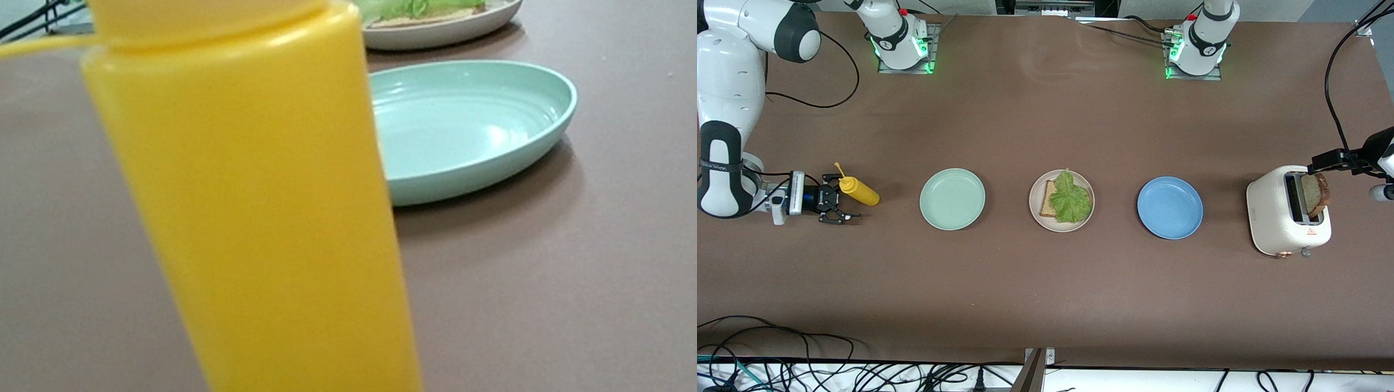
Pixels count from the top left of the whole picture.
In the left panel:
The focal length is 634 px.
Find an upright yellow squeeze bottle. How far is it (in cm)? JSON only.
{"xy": [275, 243], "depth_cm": 9.9}
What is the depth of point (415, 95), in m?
0.454
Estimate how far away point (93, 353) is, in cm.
26.1
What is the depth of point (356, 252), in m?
0.109
